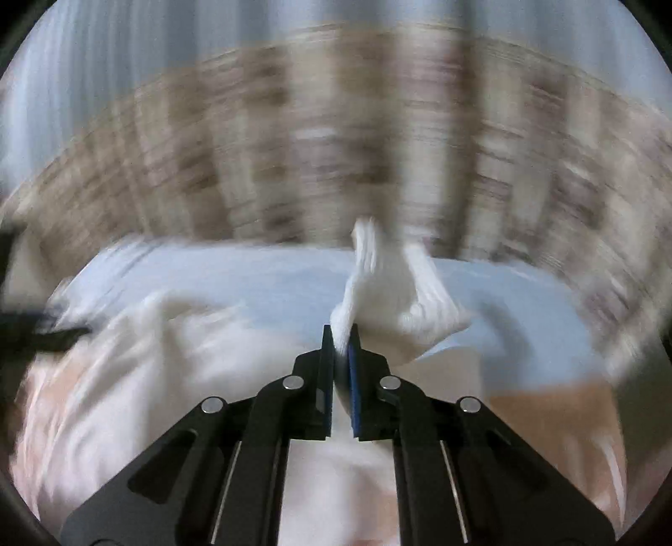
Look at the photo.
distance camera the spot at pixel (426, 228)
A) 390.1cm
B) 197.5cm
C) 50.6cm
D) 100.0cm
C)
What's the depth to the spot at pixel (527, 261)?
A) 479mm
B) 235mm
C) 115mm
A)
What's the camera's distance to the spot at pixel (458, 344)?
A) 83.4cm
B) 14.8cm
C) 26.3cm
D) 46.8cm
C)
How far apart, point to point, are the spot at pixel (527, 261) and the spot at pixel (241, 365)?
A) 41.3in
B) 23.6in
B)
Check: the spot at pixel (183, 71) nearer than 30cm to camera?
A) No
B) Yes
A)
